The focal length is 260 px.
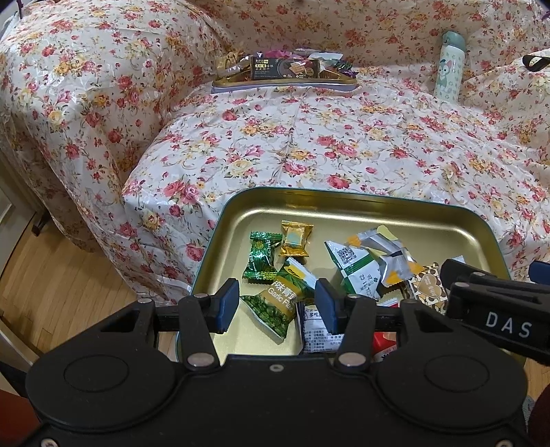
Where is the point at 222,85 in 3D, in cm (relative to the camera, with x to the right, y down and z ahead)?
(-11.4, -28.7, 46.6)

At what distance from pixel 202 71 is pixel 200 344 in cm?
61.5

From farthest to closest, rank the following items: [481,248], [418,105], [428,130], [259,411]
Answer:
[418,105] → [428,130] → [481,248] → [259,411]

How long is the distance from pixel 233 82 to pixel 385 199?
39.1 cm

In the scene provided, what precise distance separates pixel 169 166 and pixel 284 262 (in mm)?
221

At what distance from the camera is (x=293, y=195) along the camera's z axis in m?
0.285

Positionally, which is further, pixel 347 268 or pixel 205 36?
pixel 205 36

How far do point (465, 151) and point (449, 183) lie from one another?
0.110 metres

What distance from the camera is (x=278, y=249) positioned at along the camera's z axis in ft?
0.871

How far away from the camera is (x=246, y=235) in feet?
0.914

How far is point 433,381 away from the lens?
45 mm

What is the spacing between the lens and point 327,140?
35.7 cm

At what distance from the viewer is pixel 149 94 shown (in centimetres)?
37.7

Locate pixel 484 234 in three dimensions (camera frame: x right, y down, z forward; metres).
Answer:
(0.246, 0.012, 0.231)

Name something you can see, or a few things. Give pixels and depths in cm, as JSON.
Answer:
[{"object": "floral cover", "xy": [344, 144], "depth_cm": 34.9}, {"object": "green twisted candy", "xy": [260, 261], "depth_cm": 24.0}, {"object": "QR code", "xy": [346, 254], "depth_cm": 20.6}, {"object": "gold-lined tin tray", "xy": [344, 210], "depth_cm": 28.4}, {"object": "pale flask", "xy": [449, 65], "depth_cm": 41.4}, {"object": "gold wrapped sweet", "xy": [296, 239], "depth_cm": 25.1}]

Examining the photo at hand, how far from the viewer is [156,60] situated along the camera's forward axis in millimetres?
362

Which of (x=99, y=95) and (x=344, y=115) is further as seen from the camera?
(x=344, y=115)

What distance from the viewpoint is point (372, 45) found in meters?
0.502
